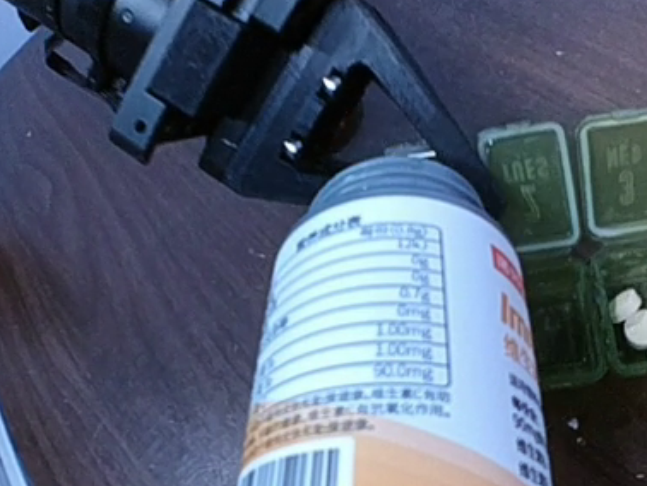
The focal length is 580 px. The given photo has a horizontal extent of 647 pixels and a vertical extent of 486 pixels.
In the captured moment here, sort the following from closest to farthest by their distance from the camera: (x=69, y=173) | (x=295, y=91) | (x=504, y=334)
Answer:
1. (x=504, y=334)
2. (x=295, y=91)
3. (x=69, y=173)

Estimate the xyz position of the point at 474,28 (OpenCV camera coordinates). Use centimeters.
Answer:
(7.3, -10.8, 27.0)

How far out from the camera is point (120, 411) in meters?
0.238

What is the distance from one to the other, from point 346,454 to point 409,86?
0.364 ft

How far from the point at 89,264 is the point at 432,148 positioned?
0.212 metres

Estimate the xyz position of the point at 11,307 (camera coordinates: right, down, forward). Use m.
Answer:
(-0.189, 0.034, 0.315)

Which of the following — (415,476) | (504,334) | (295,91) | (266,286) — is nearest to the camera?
(415,476)

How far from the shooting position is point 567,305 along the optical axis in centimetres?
16.3

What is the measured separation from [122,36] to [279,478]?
0.474 feet

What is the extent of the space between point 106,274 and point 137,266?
2.2cm

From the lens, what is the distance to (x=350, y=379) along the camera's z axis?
3.06 inches

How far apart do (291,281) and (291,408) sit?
0.085ft

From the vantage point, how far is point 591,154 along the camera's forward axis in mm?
149

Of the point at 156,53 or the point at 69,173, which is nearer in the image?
the point at 156,53

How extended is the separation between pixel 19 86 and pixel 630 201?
0.527 metres

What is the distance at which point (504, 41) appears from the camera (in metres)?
0.257

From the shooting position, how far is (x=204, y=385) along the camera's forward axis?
0.226 meters

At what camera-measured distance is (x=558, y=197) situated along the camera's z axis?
6.36 inches

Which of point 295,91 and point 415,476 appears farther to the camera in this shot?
point 295,91

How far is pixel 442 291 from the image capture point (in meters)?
0.087

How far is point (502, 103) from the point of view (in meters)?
0.238

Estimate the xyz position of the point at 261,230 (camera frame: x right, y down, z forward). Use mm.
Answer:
(-28, -6, 256)

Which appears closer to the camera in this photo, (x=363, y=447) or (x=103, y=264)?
(x=363, y=447)
